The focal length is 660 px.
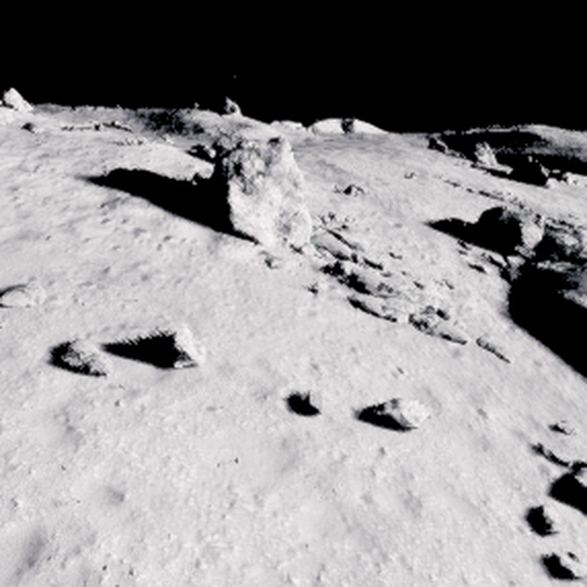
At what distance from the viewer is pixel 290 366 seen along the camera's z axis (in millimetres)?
13700

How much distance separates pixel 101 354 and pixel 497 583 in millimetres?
7239

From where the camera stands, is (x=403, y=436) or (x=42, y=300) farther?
(x=42, y=300)

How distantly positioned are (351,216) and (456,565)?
57.8 feet

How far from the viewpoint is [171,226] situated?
19064mm

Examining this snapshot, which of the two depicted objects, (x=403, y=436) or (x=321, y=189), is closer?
(x=403, y=436)

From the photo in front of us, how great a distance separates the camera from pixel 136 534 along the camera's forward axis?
865cm

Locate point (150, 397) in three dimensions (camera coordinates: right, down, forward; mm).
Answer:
(-2209, 1559, 11471)

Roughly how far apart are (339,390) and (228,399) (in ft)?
7.72

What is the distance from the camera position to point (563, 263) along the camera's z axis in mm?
26183

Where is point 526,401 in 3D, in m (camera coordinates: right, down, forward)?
(5.40, 2.41, 15.14)

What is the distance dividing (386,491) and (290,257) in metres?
10.1

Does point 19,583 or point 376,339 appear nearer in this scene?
point 19,583

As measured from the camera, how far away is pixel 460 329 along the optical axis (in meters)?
18.1

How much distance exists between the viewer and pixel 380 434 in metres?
12.1

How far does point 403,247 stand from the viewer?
24.7 metres

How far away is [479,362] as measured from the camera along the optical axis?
656 inches

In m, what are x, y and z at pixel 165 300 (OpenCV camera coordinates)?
(-2.67, 0.04, 14.94)

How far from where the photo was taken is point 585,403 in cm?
1599

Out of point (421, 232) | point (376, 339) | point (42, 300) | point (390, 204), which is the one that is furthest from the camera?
point (390, 204)

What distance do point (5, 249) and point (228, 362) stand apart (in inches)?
237

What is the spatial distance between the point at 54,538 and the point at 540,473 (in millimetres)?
8150

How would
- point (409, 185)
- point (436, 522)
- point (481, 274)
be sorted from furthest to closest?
1. point (409, 185)
2. point (481, 274)
3. point (436, 522)
